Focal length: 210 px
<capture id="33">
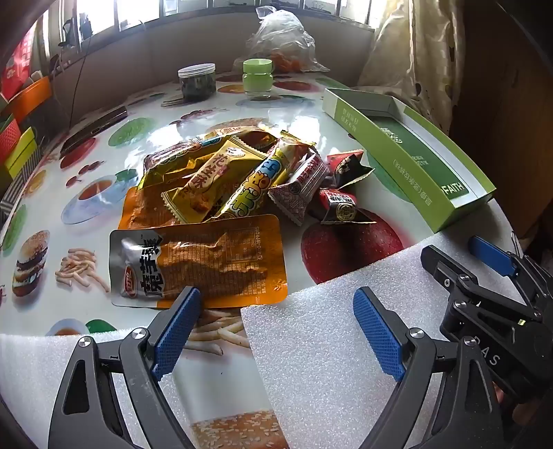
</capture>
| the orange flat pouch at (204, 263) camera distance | 11.7 cm |
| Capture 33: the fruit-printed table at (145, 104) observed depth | 32.2 cm |
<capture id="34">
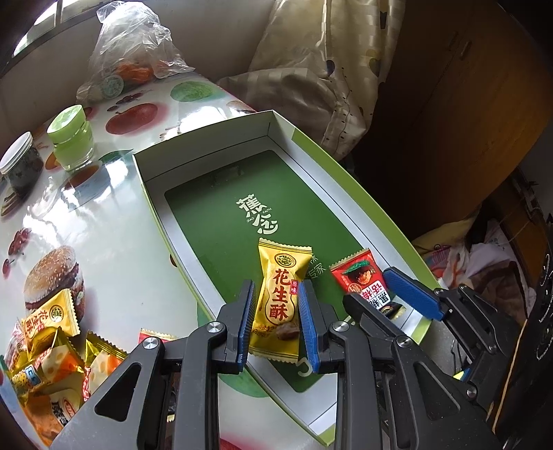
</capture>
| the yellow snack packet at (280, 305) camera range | 12.1 cm |
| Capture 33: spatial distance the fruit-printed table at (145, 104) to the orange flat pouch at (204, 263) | 41.8 cm |
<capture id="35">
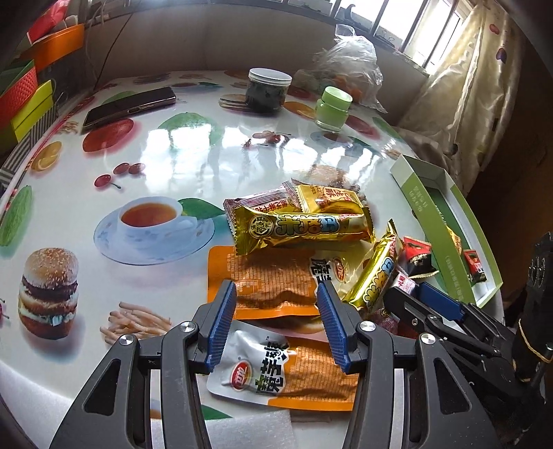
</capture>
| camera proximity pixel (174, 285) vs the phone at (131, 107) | pixel (174, 285) |
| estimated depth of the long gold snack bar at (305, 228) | 15.8 cm |
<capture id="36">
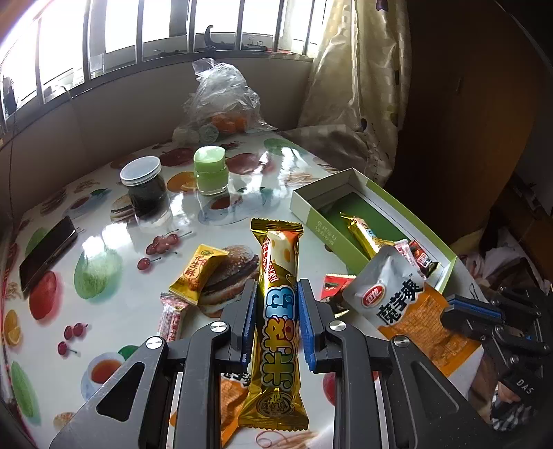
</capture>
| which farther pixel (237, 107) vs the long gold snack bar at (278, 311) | pixel (237, 107) |
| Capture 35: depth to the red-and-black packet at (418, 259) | 17.5 cm |
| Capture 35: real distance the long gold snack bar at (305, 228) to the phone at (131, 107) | 31.6 cm |
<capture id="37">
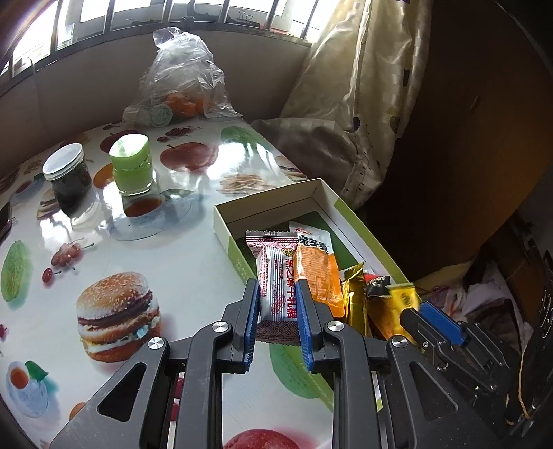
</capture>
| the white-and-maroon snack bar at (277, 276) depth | 11.9 cm |
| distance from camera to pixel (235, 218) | 23.0 cm |
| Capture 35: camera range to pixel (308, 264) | 16.3 cm |
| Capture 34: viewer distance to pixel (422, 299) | 11.8 cm |
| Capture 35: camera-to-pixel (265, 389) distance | 10.8 cm |
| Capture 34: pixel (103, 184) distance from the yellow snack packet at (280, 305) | 20.1 cm |
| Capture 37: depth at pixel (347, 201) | 56.8 cm |
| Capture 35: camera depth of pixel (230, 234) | 16.7 cm |
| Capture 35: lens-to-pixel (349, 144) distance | 30.3 cm |
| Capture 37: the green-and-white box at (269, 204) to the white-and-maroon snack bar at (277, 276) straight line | 14.2 cm |
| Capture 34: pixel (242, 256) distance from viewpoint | 15.2 cm |
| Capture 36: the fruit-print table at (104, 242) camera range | 23.9 cm |
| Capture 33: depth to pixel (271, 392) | 8.6 cm |
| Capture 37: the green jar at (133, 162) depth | 19.2 cm |
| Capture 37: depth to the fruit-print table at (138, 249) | 18.7 cm |
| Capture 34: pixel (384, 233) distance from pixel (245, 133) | 16.5 cm |
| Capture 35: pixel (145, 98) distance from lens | 24.9 cm |
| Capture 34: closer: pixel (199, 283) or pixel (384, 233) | pixel (199, 283) |
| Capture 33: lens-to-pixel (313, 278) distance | 13.0 cm |
